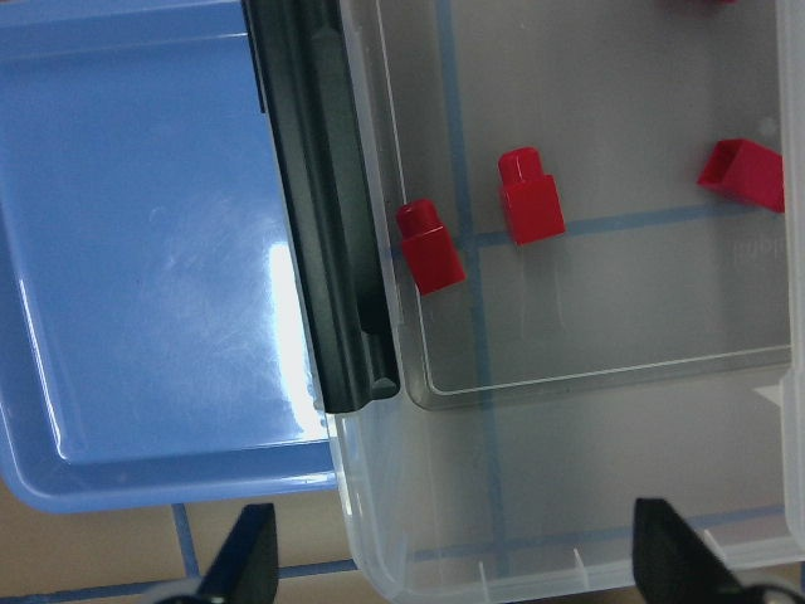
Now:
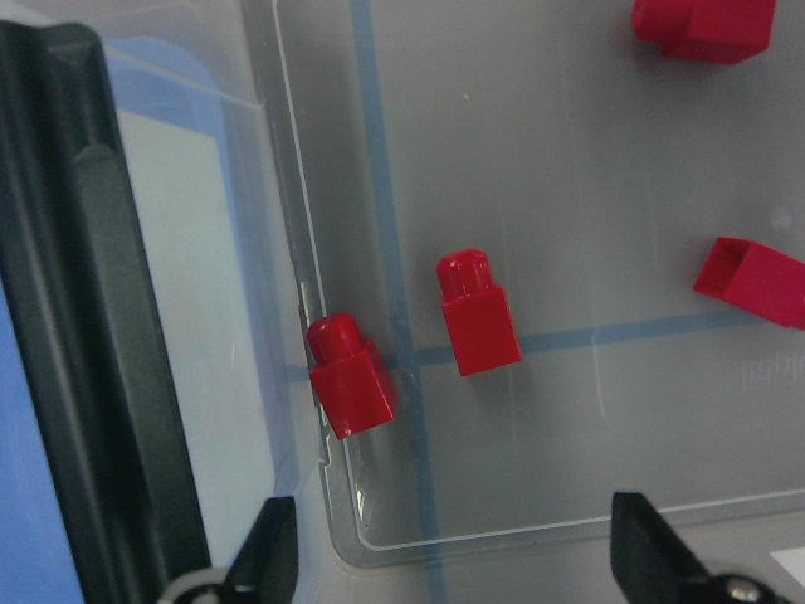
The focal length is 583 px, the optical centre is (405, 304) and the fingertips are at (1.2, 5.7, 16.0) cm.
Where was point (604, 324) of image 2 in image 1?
[624, 213]
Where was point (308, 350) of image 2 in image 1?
[395, 229]
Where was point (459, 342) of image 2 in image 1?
[517, 218]
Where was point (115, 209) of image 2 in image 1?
[337, 73]
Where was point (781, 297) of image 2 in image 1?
[765, 184]
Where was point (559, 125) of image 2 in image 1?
[593, 49]
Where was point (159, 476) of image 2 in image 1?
[355, 262]
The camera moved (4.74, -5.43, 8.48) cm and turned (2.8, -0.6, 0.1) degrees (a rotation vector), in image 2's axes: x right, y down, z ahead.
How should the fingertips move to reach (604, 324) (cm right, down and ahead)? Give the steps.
Same point in image 1: (624, 213)
Lens distortion: small
Corrected for the turn = (624, 213) rotated by (-2.8, 0.6, -0.1) degrees = (629, 241)
Parallax in y = 241 - 324 = -83 px
Pixels from centre = 241 - 304 = -63 px
Depth = (focal length · move down - pixels from centre · move ahead) / parallax = (583 · (-5.43) - (-63) · 8.48) / (-83) = (-3165.69 - (-534.24)) / (-83) = -2631.45 / (-83) = 31.7 cm
Right of the camera = (x - centre x) · depth / focal length = (604 - 405) · 31.7 / 583 = 10.8 cm
Down from the camera = (y - centre y) · depth / focal length = (324 - 304) · 31.7 / 583 = 1.1 cm
From the fingertips = (right, down, depth) - fingertips = (10.8, 1.1, 31.7) - (1.2, 5.7, 16.0) = (9.6, -4.6, 15.7) cm
Between the fingers? no
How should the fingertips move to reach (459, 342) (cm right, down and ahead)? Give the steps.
Same point in image 1: (517, 218)
Lens distortion: small
Corrected for the turn = (517, 218) rotated by (-2.8, 0.6, -0.1) degrees = (523, 247)
Parallax in y = 247 - 342 = -95 px
Pixels from centre = 247 - 304 = -57 px
Depth = (focal length · move down - pixels from centre · move ahead) / parallax = (583 · (-5.43) - (-57) · 8.48) / (-95) = (-3165.69 - (-483.36)) / (-95) = -2682.33 / (-95) = 28.2 cm
Right of the camera = (x - centre x) · depth / focal length = (459 - 405) · 28.2 / 583 = 2.6 cm
Down from the camera = (y - centre y) · depth / focal length = (342 - 304) · 28.2 / 583 = 1.8 cm
From the fingertips = (right, down, depth) - fingertips = (2.6, 1.8, 28.2) - (1.2, 5.7, 16.0) = (1.4, -3.9, 12.2) cm
Between the fingers? no
